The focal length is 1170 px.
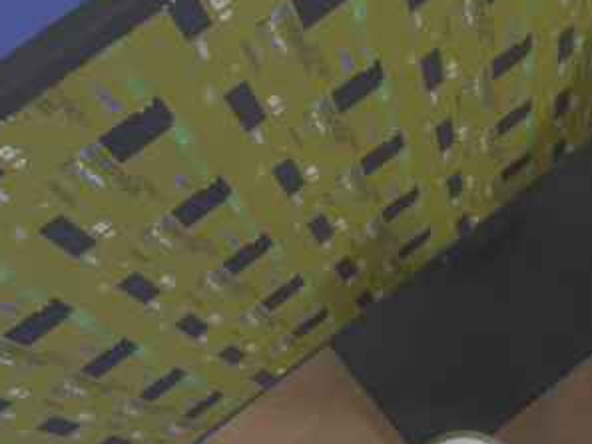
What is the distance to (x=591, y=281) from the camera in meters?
0.67

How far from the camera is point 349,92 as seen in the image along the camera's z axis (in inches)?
15.21

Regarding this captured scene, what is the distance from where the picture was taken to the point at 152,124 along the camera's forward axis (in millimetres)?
329

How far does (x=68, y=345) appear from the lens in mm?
411

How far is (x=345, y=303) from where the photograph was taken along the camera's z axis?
22.46 inches

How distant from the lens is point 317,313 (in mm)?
555

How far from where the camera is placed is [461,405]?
66.2 centimetres

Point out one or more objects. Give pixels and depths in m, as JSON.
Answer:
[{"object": "monitor", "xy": [254, 186], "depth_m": 0.399}]
